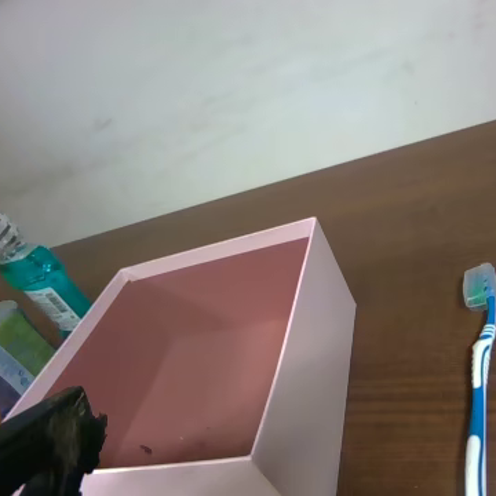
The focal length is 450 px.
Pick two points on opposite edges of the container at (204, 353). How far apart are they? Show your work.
Physical size ≈ 21.7 cm
Edges: (54, 357), (349, 357)
Apparent size = 349 − 54 = 295 px
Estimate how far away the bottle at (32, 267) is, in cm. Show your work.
Physical size ≈ 5.0 cm
Edges: (13, 286), (50, 251)
Apparent size = √((50 − 13)² + (286 − 251)²) = 51 px
Distance from the camera = focal length × physical size / apparent size = 450 × 5.0 / 51 = 44.1 cm
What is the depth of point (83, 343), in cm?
34.1
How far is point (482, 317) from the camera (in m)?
0.32
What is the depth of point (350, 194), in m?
0.56
